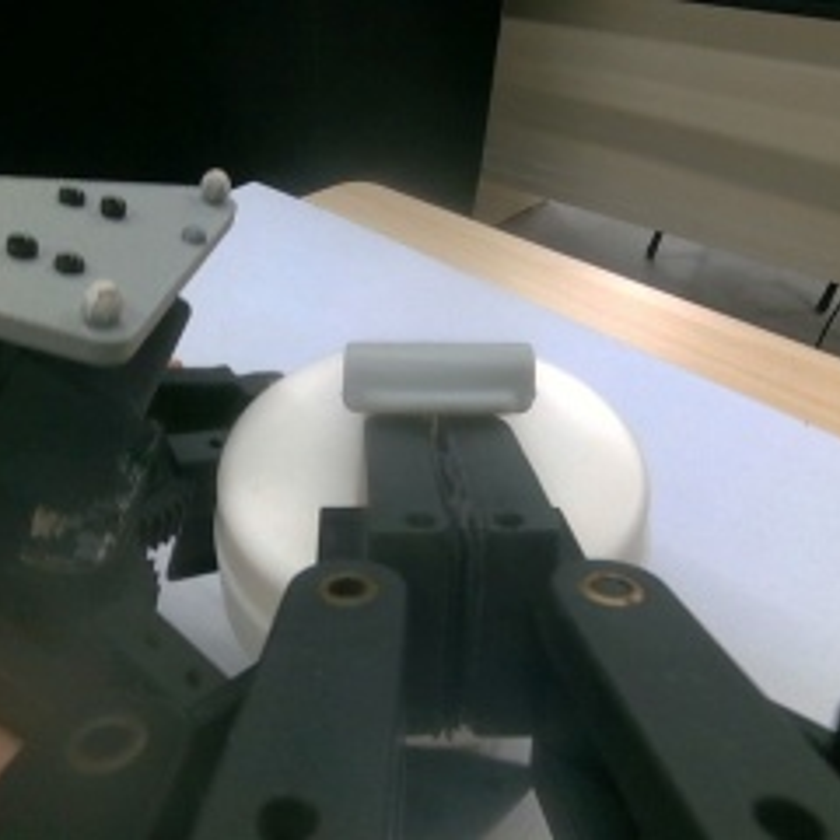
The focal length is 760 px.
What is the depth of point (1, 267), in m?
0.107
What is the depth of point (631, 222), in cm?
146.5
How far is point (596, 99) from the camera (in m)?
1.383
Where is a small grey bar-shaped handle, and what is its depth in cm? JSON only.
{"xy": [439, 376], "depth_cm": 11.0}
